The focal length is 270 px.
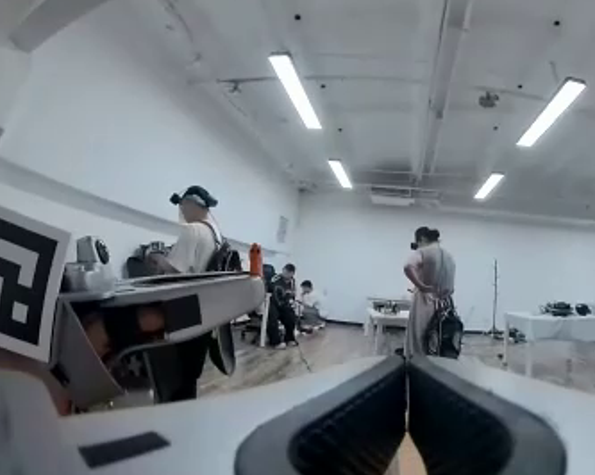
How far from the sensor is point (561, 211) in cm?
394.7

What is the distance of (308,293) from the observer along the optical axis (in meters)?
5.78

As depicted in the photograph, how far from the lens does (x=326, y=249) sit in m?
6.25

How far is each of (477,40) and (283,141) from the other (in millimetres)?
3642

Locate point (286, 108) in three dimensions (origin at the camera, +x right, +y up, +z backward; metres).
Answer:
(-0.244, 1.892, -3.916)

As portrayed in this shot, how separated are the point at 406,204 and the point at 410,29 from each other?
4001 millimetres

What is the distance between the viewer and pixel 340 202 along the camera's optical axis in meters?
6.27

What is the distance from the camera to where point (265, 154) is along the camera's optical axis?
524.7 cm

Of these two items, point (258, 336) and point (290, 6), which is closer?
point (290, 6)

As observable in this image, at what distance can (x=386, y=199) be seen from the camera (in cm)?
556.7

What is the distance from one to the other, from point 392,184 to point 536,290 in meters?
4.03

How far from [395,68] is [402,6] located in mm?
827

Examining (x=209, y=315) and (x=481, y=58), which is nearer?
(x=209, y=315)

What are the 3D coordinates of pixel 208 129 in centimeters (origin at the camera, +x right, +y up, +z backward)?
(-133.8, 149.7, -392.2)

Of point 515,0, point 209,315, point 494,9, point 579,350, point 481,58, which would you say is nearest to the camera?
point 209,315

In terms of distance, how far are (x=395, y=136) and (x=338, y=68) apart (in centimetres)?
164.6

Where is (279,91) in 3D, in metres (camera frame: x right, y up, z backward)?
(-0.343, 1.961, -3.577)

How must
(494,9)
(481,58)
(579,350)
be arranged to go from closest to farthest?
(494,9), (481,58), (579,350)

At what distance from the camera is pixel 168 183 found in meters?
3.50

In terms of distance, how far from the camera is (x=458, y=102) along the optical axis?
294.1 cm

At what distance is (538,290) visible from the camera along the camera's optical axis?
414.9 centimetres

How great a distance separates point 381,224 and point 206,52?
4531 millimetres

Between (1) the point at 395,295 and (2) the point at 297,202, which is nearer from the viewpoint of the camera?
(1) the point at 395,295
